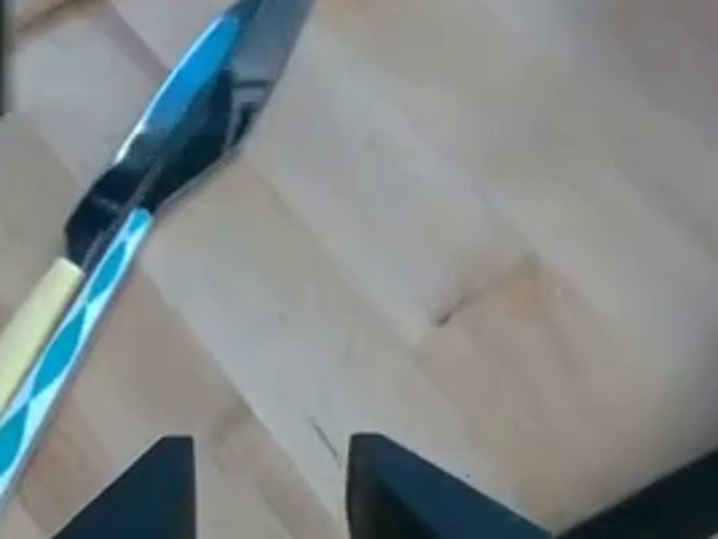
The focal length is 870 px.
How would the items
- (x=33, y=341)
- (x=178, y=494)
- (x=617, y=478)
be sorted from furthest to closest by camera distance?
1. (x=33, y=341)
2. (x=617, y=478)
3. (x=178, y=494)

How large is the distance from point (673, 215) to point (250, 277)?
0.384ft

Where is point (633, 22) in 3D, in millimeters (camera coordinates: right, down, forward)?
(75, -69, 266)

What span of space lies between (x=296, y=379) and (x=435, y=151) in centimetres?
7.8

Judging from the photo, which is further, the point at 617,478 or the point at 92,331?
the point at 92,331

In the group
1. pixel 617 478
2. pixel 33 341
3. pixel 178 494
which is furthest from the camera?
pixel 33 341

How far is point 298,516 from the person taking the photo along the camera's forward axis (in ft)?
0.799

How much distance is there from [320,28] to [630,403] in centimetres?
14.3

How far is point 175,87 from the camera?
0.923ft

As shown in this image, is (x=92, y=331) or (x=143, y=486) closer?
(x=143, y=486)

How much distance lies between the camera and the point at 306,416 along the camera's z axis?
0.251 meters

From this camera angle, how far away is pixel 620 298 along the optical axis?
0.812ft

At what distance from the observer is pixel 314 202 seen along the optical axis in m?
0.266

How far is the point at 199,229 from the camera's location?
0.269m

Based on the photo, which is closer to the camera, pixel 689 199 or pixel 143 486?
pixel 143 486

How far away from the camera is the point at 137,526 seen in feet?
0.247

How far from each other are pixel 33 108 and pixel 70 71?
0.018 metres

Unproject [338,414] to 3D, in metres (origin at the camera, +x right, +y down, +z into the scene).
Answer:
(-0.006, 0.041, 0.249)

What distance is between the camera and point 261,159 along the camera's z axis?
272 mm

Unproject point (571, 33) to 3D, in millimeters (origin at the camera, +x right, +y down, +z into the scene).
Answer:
(59, -67, 268)

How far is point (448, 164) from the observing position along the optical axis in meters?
0.263

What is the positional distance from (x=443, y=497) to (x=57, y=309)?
20.2 cm
